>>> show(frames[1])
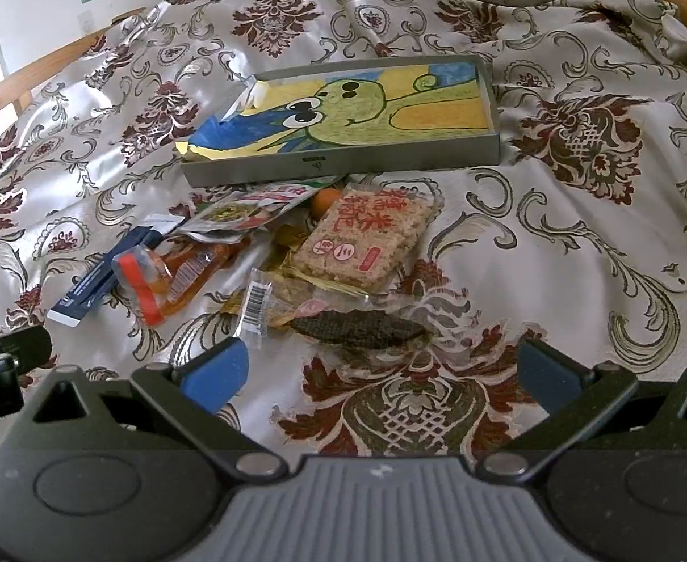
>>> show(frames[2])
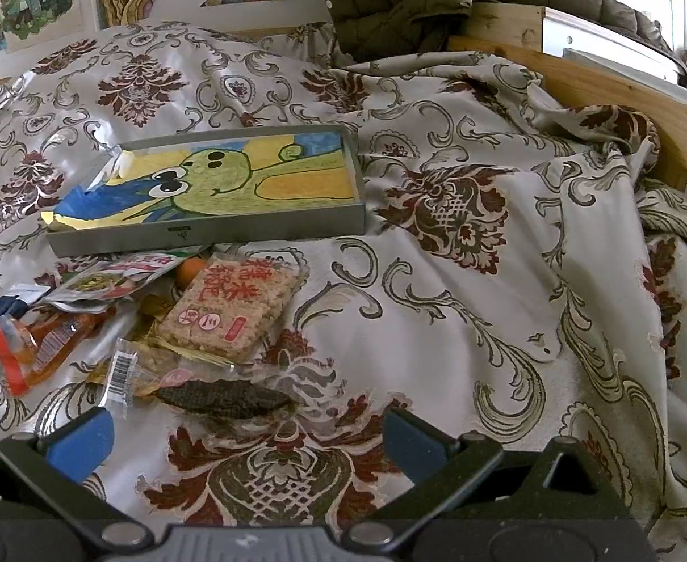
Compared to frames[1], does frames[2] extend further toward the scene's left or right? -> right
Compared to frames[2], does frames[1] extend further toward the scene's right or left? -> left
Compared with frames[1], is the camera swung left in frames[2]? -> no
